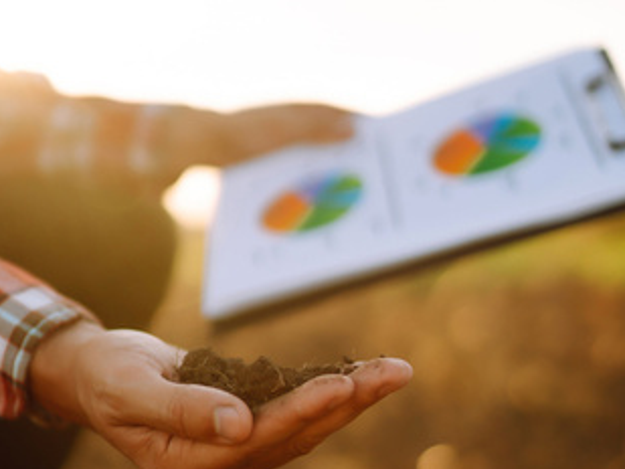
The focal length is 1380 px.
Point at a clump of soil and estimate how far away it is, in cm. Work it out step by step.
Location: (251, 374)
Opposite edges: (179, 372), (348, 372)
Size in pixels = 348 - 179 = 169 px
Real size ~ 7.2 cm
Depth = focal length * real size / size in pixels = 1380 * 7.2 / 169 = 58.8 cm
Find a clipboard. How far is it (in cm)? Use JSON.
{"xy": [429, 184], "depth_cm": 89.9}
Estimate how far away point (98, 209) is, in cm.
92.5
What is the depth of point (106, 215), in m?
0.925
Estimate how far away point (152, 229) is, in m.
0.945
